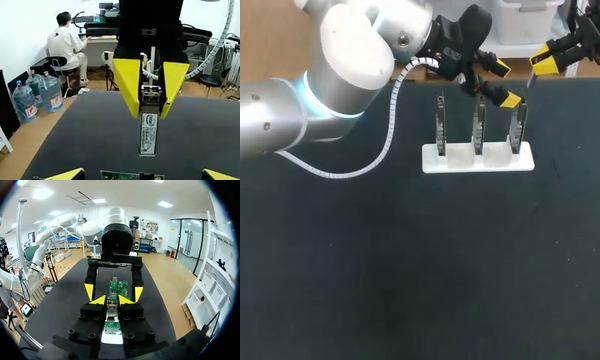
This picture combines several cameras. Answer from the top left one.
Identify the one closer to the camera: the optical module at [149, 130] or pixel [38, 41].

the optical module at [149, 130]

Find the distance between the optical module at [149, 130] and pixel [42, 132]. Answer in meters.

~1.702m

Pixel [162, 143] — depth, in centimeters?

~37.0cm

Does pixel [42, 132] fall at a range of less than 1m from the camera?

nope

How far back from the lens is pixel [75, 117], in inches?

~19.3in

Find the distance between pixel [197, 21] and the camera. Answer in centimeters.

~245.4cm

